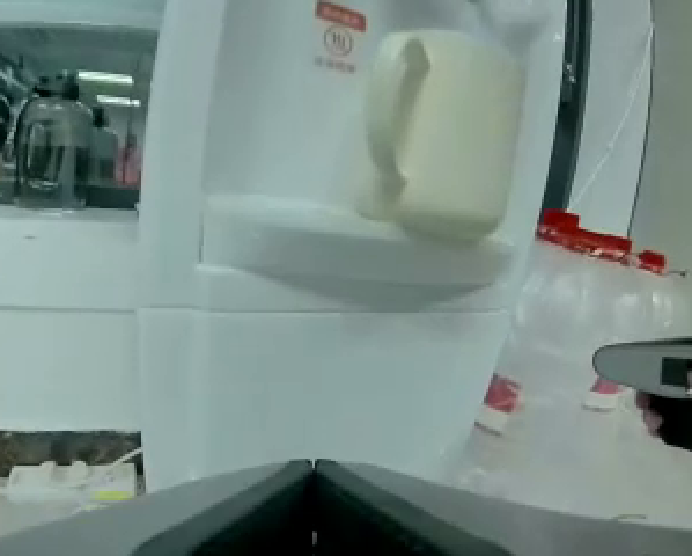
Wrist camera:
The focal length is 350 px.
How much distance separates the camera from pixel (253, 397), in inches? 7.5
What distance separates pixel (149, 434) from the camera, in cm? 16.8
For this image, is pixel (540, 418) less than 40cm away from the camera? no
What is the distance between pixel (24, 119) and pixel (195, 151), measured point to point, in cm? 50.5
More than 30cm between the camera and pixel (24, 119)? yes
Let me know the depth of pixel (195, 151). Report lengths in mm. 143
